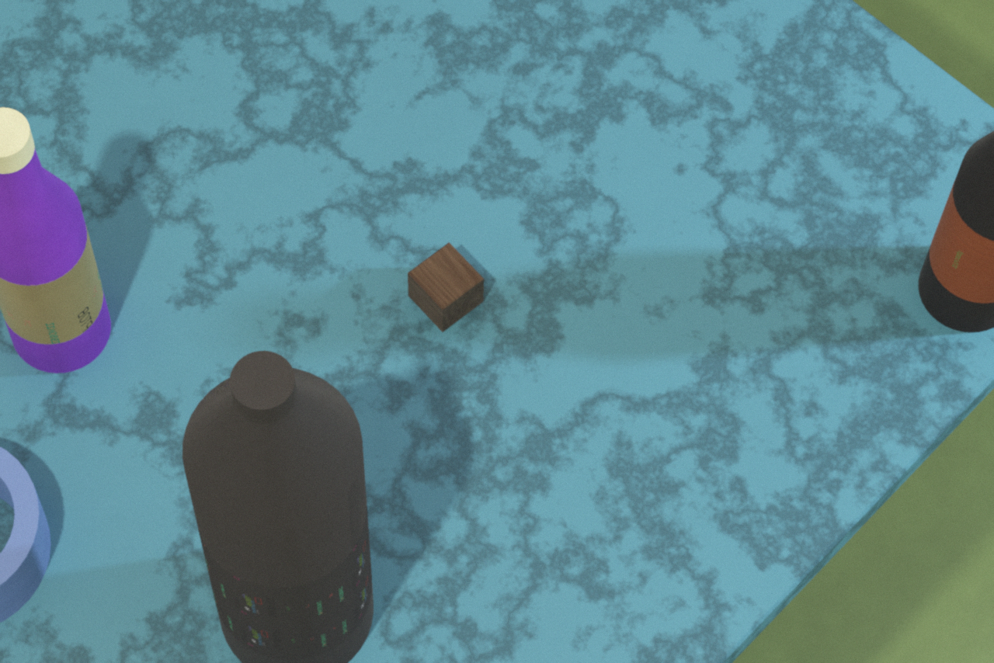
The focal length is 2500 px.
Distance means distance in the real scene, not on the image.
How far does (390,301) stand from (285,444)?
1.160ft

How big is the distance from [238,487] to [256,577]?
0.291 ft

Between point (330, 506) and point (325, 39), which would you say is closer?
point (330, 506)

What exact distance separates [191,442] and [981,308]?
0.520 meters

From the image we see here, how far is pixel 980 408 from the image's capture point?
2.338 meters

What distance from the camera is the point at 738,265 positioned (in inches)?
60.41

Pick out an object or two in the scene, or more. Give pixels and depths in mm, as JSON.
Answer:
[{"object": "bottle", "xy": [282, 513], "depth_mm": 1197}]

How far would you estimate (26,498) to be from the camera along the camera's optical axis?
1406 mm

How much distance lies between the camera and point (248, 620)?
133.1 cm

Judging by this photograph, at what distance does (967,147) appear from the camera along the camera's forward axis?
5.165 ft

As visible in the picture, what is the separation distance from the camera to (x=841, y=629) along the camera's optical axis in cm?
224.0

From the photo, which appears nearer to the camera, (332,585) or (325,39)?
(332,585)

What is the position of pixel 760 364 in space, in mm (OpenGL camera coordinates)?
(159, -20, -1505)

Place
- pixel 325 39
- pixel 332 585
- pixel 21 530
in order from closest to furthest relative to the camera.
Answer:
1. pixel 332 585
2. pixel 21 530
3. pixel 325 39

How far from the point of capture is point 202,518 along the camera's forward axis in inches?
48.58

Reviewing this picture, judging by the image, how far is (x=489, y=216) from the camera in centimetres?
154.5

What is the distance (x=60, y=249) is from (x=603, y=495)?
0.346 m

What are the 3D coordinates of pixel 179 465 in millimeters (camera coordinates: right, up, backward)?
(-186, -79, -1468)
